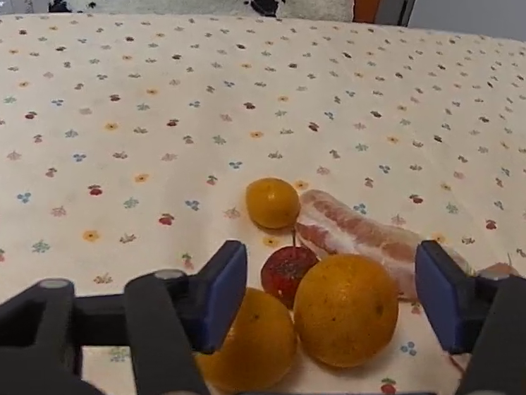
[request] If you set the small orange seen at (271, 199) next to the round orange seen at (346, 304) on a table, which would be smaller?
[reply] The small orange
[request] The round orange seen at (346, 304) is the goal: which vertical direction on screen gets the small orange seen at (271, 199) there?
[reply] Down
